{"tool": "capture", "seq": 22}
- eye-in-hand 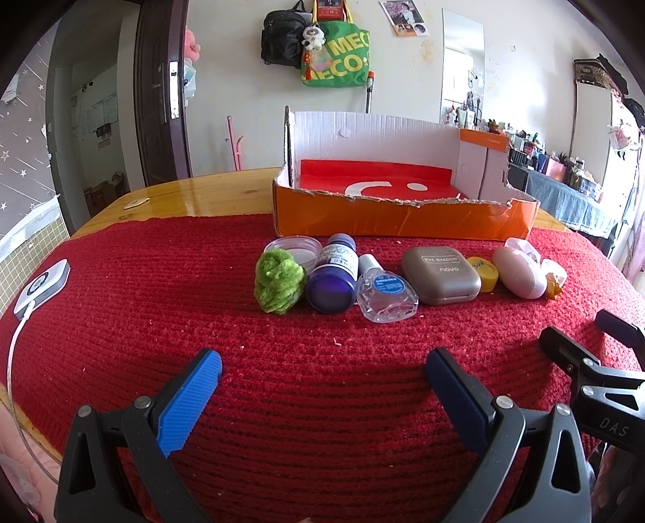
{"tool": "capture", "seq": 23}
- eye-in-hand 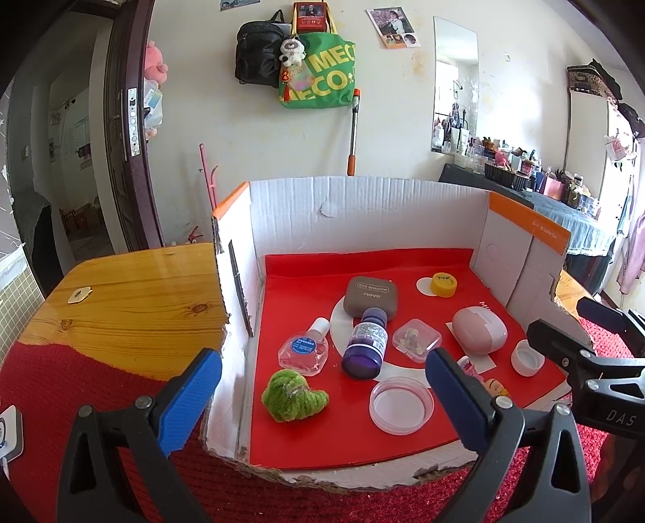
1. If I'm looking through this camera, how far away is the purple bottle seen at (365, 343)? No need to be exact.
17 centimeters.
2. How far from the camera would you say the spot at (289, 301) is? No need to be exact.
24 centimeters.
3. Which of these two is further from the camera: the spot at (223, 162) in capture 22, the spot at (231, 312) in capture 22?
The spot at (223, 162) in capture 22.
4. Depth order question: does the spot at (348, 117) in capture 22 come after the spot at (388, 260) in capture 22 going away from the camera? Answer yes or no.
Yes.
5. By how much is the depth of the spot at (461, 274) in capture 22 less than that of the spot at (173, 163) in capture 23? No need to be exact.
89 centimeters.
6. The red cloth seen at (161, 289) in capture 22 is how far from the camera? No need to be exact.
16 centimeters.
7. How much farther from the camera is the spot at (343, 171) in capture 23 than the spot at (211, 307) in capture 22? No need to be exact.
99 centimeters.
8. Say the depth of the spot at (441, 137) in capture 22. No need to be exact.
32 centimeters.
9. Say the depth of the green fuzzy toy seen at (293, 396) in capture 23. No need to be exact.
13 centimeters.
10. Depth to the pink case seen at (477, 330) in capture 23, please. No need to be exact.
17 centimeters.
